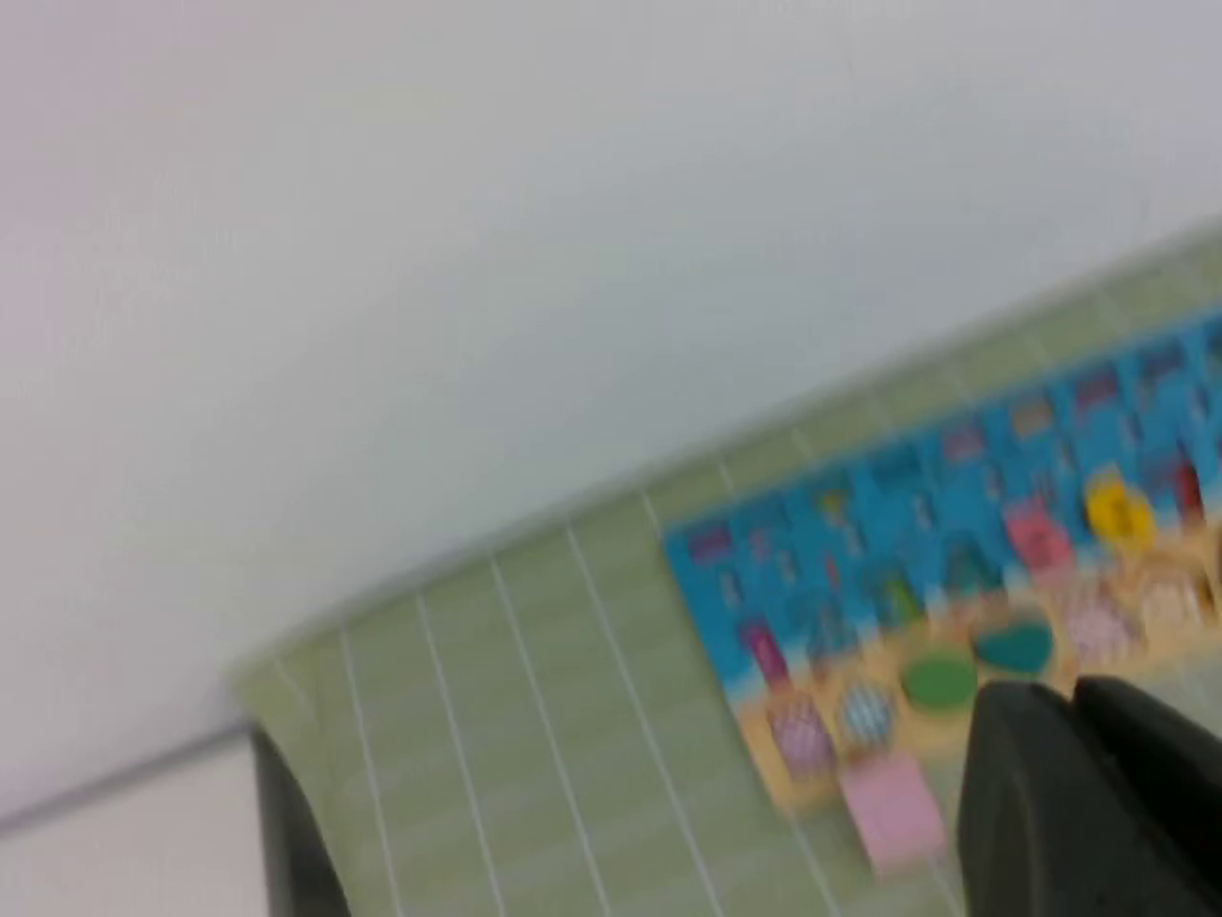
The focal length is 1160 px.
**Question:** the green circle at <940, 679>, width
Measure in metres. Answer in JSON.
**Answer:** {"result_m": 0.033}

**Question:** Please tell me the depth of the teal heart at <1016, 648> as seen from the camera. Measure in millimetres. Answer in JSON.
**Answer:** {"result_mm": 544}

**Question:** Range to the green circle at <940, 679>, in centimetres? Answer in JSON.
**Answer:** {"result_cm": 54.5}

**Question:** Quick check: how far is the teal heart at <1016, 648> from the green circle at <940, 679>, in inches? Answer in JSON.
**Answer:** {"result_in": 1.5}

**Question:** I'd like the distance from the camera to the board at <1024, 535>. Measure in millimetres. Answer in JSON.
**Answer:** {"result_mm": 577}

